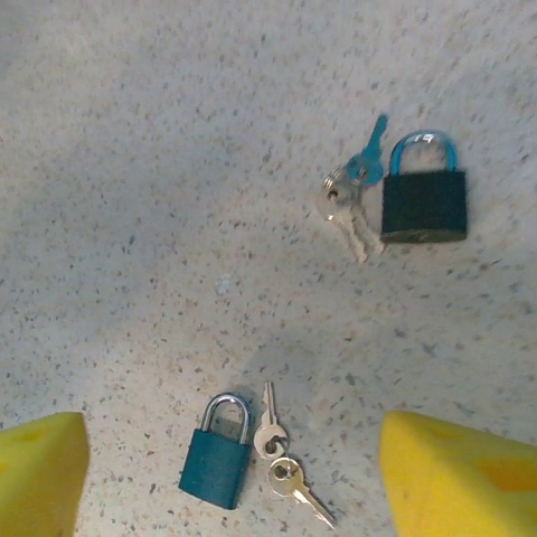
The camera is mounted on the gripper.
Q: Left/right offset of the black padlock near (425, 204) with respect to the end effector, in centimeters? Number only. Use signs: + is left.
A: -7.7
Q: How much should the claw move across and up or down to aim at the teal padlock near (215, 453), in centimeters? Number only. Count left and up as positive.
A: [0.6, -6.8]
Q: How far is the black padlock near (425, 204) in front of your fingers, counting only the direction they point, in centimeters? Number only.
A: 10.0
